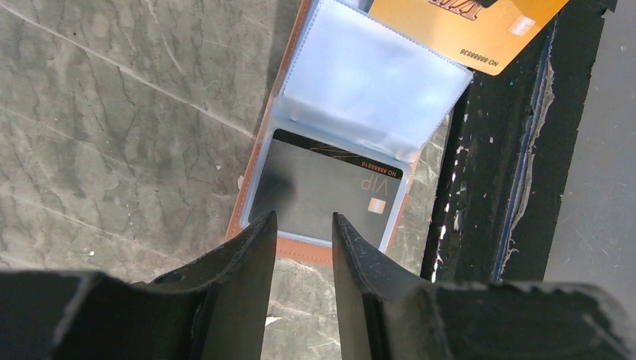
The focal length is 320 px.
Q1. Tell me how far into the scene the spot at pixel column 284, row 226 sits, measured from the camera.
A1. 0.182 m

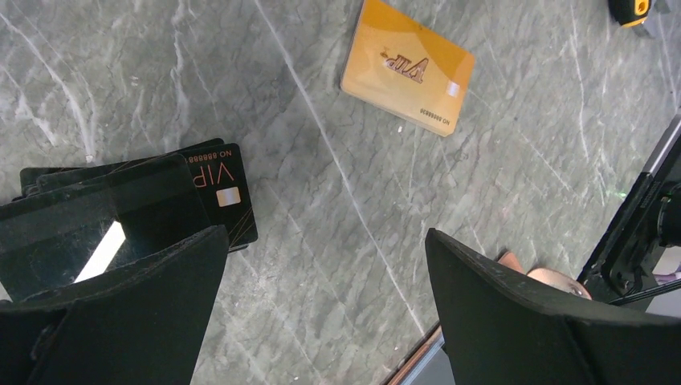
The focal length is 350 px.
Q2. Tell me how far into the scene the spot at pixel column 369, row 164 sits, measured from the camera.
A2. 0.219 m

